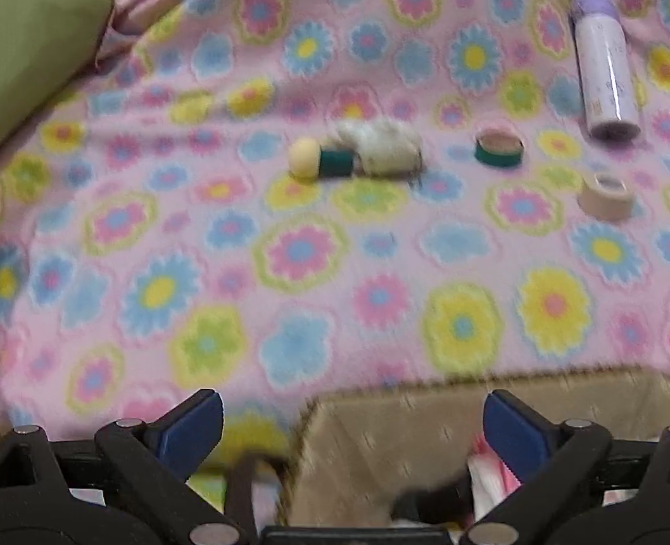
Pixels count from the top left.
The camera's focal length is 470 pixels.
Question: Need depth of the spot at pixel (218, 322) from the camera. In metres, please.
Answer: 0.301

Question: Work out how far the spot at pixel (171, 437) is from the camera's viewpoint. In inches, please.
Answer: 4.4

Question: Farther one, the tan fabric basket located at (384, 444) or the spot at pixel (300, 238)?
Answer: spot at pixel (300, 238)

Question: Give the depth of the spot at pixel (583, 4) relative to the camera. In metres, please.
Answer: 0.444

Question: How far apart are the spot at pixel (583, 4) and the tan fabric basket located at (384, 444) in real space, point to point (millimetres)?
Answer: 536

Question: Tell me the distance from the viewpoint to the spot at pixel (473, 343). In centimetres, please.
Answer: 27.2

